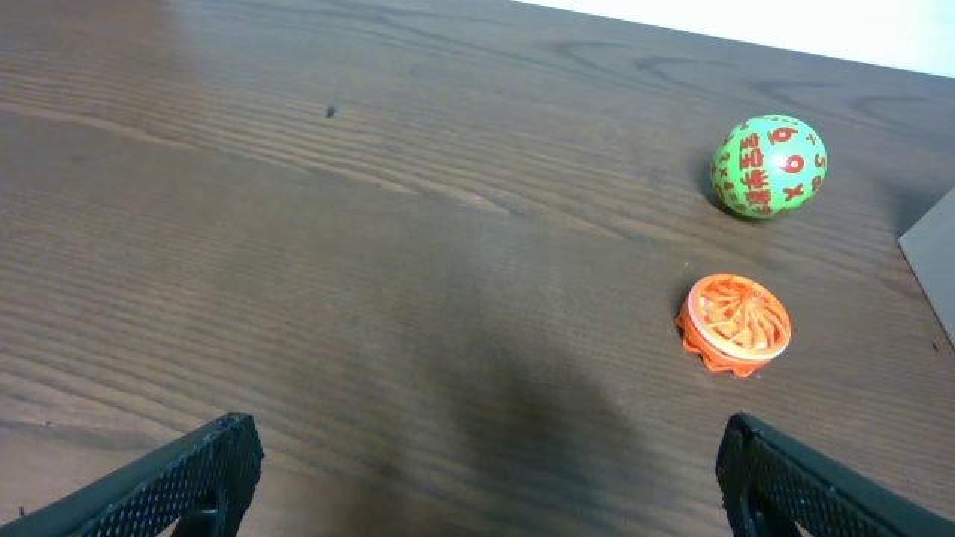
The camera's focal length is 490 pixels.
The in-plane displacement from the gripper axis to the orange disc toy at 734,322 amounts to 12.8 cm to the right and 5.8 cm down.
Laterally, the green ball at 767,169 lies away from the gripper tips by 17.3 cm to the right.
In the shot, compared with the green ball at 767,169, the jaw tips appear lower.
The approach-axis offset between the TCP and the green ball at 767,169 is 21.8 cm.
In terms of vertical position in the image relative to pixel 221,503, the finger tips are further up.
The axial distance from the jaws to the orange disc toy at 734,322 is 13.6 cm.
